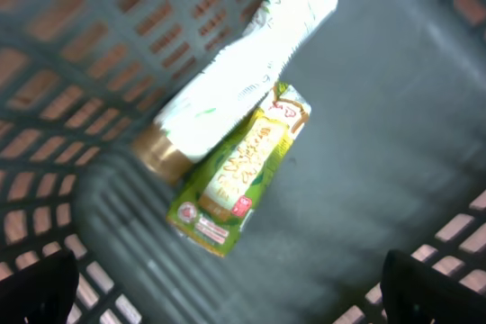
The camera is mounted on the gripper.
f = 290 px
Question: I want to know how far the green packet at (214, 206) is from the camera. A rough figure will do. Answer in a sentence.
Answer: The picture puts the green packet at (214, 206) at a depth of 0.21 m.

Question: Is my end effector aligned on the green packet at (214, 206) inside 0.03 m?
Answer: No.

